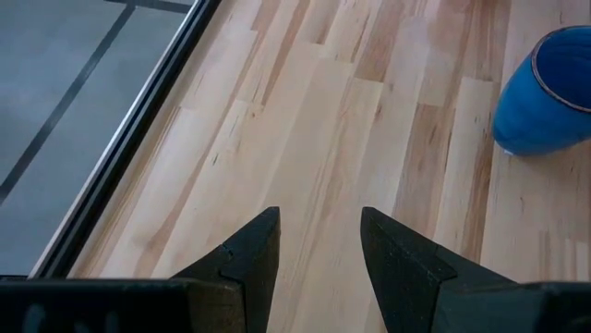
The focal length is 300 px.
Based on this wrist cam shot, is the blue mug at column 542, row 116 left of where the TCP is now? No
If the gripper moves 200 mm in the direction it points, is it still short of the blue mug, or not? No
To line the tool tip up with the blue mug, do you move up or down in the image? Up
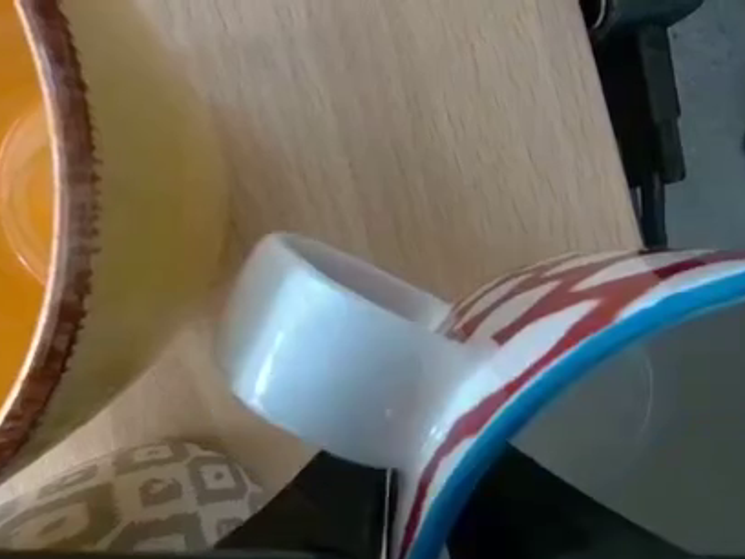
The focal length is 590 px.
Based on this wrist cam shot, is the orange mug left of where the TCP is now? Yes
If the gripper moves 27 mm in the direction it points, is it still short of the orange mug, or not? Yes
To line the tool tip up with the orange mug, do you move up or down in the image? Up
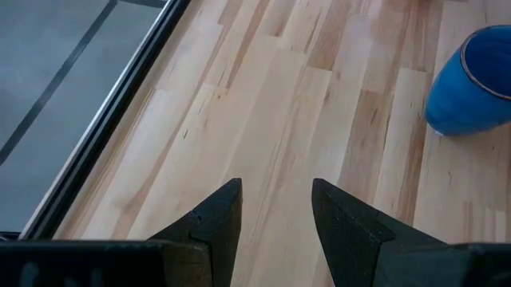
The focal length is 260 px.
Based on this wrist cam shot, is the blue mug left of where the TCP is now? No
If the gripper moves 200 mm in the direction it points, is it still short of the blue mug, or not? No
To line the tool tip up with the blue mug, do you move up or down in the image? Up
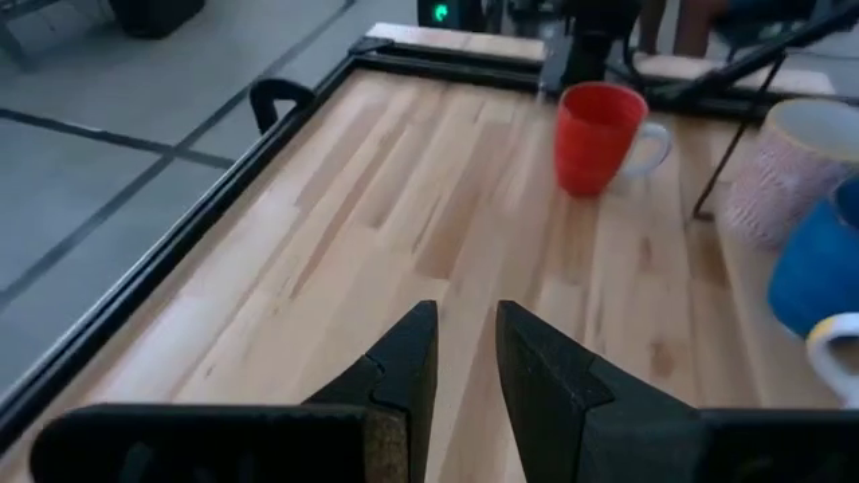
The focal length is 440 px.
Based on this wrist cam shot, is the orange mug at column 604, row 112 left of where the TCP is now? No
If the gripper moves 410 mm in the direction it points, is it still short of the blue mug at column 815, row 275, or not? No
To line the tool tip up with the orange mug at column 604, row 112, do you move up or down in the image? Up
